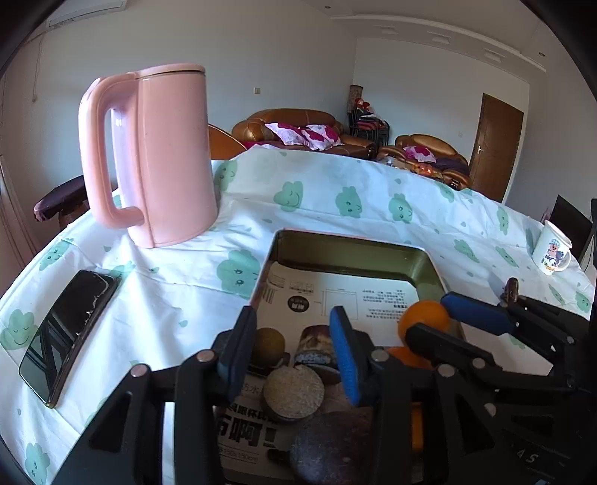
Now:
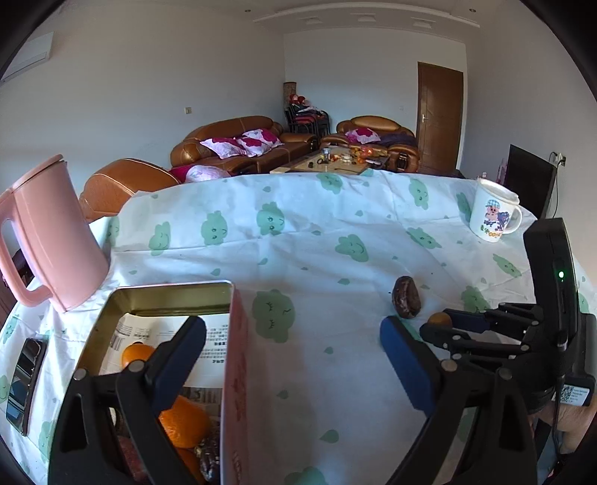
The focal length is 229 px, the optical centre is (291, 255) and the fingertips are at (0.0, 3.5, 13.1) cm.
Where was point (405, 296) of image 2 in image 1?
[515, 291]
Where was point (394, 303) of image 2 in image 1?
[507, 296]
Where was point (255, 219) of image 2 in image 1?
[387, 205]
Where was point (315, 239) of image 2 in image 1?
[438, 236]
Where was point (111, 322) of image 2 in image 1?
[268, 267]
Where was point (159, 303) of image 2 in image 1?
[317, 258]
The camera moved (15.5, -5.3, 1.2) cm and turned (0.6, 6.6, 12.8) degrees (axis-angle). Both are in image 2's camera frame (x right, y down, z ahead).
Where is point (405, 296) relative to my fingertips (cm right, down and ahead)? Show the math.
In image 1: (515, 291)
Lens distortion: too large to triangulate
Depth: about 19.8 cm
Right of the camera: about 10.9 cm
Down from the camera: about 3.9 cm
From the fingertips = (right, down, depth) - fingertips = (10.9, 3.9, 19.8) - (0.0, 3.5, 13.1) = (10.9, 0.4, 6.7) cm
Would the fingertips close on that exact spot? no
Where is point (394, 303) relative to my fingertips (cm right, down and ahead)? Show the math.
In image 1: (507, 296)
Lens distortion: too large to triangulate
Depth: about 20.5 cm
Right of the camera: about 10.1 cm
Down from the camera: about 4.8 cm
From the fingertips = (right, down, depth) - fingertips = (10.1, 4.8, 20.5) - (0.0, 3.5, 13.1) = (10.1, 1.3, 7.4) cm
Would the fingertips close on that exact spot? no
